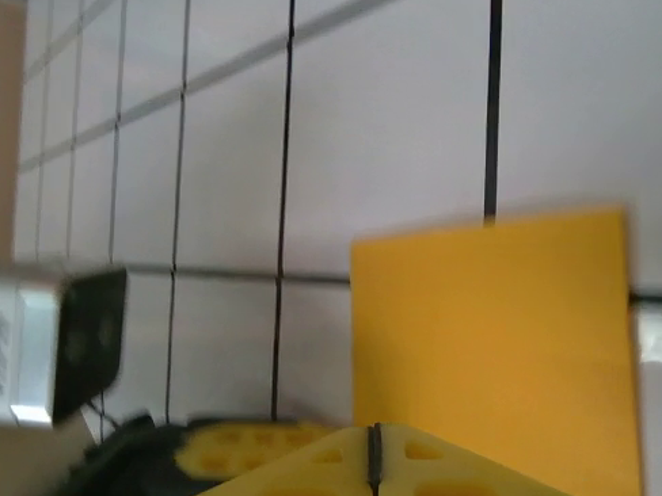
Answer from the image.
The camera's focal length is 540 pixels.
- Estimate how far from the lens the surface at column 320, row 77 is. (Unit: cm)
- 21.0 cm.
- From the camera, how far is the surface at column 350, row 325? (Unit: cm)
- 18.9 cm.
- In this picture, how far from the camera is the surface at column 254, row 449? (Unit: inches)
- 6.6 in.
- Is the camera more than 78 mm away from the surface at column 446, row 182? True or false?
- True.
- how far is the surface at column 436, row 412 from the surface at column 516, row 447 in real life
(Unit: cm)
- 2.7 cm.
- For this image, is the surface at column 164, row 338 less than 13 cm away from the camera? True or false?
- False.
